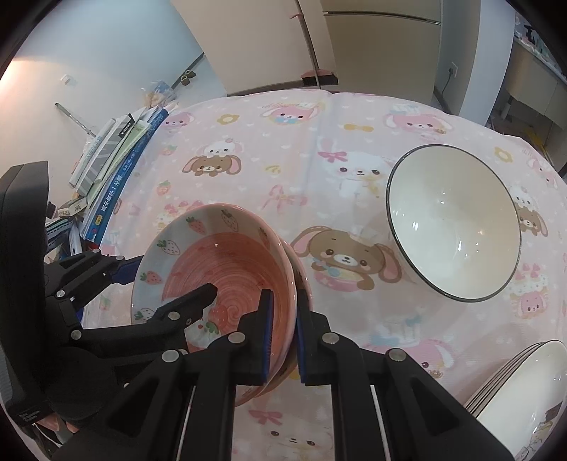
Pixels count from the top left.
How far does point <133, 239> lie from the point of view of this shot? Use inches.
10.1 inches
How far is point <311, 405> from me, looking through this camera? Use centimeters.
14.0 centimeters
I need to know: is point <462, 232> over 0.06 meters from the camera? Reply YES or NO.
YES
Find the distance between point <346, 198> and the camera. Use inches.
7.7 inches
